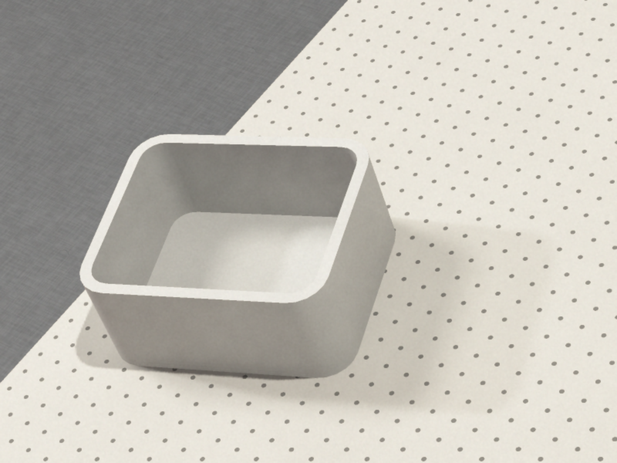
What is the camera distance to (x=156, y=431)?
0.790 metres

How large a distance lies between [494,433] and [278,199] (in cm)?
14.3

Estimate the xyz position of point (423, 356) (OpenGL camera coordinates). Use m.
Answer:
(0.042, -0.045, -0.781)

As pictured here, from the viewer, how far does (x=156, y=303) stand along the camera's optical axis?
780 millimetres

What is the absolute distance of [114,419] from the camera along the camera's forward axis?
80.0 centimetres

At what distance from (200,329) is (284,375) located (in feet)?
0.118

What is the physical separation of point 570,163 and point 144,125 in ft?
4.011

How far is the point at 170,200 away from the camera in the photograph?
851 mm

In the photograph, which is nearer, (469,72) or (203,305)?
(203,305)

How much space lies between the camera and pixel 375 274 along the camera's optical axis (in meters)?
0.804

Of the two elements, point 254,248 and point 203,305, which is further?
point 254,248

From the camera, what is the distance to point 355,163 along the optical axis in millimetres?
806

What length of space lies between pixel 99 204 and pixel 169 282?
1137mm

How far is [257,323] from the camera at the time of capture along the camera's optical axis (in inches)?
30.37

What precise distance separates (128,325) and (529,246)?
0.152 metres

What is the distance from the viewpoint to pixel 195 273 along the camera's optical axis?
32.88 inches

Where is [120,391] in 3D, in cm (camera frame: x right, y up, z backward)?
(-7.0, -6.0, -80.8)

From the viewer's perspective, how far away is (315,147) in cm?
80.7

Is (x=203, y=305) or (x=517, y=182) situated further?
(x=517, y=182)

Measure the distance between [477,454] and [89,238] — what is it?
1.221 metres

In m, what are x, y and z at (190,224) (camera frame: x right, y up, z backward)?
(-0.047, 0.003, -0.854)
